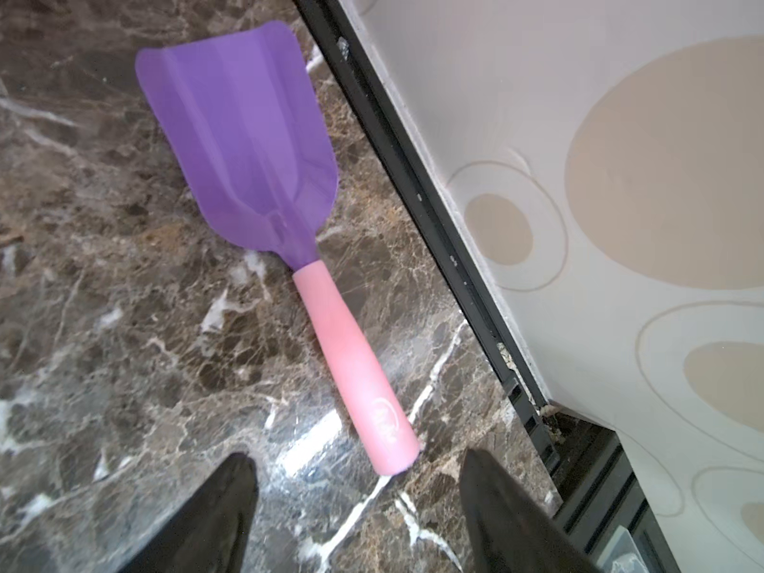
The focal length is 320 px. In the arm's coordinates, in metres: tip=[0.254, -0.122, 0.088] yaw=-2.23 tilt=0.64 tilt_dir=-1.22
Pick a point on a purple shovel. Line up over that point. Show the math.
Purple shovel: at (228, 88)
Where the gripper would land: (306, 397)
Offset right in the picture ~ -0.041 m
Offset up in the picture ~ 0.129 m
Picture right, in the arm's axes = (cos(yaw), sin(yaw)) = (cos(-2.23), sin(-2.23)) = (-0.612, -0.790)
Picture up, in the arm's axes = (-sin(yaw), cos(yaw)) = (0.790, -0.612)
Move = offset right * picture right + offset up * picture up = -0.041 * (-0.612, -0.790) + 0.129 * (0.790, -0.612) = (0.127, -0.047) m
Target = tip + move = (0.254, -0.122) + (0.127, -0.047) = (0.381, -0.169) m
Length of the move = sqrt(0.127**2 + (-0.047)**2) = 0.135 m
Lined up before the move (within 0.02 m)? 0.135 >= 0.02, so no
